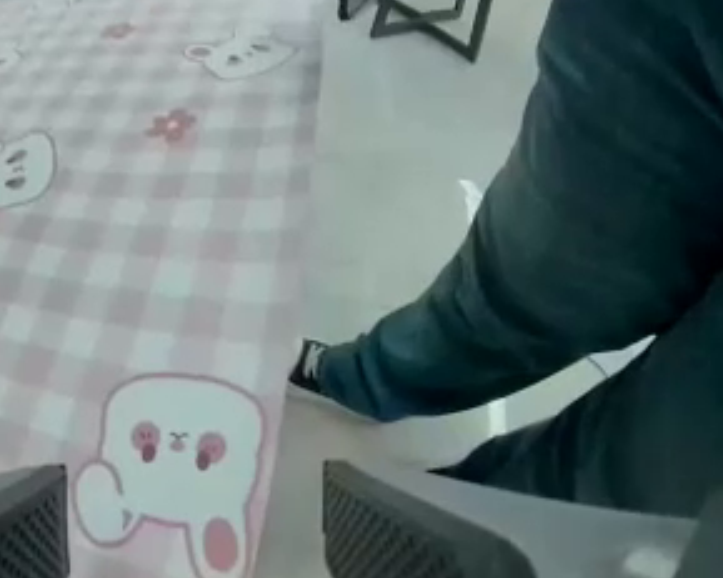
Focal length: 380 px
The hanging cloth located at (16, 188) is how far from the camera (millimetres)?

Roughly 167mm from the viewpoint.

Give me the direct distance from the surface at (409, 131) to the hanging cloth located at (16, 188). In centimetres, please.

The distance is about 129.4cm.

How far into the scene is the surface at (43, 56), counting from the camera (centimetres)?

Depth: 22.7cm.

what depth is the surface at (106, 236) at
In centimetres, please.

Approximately 17.2cm.

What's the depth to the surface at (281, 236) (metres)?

Estimated at 0.198m.

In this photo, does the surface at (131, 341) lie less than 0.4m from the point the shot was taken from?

Yes

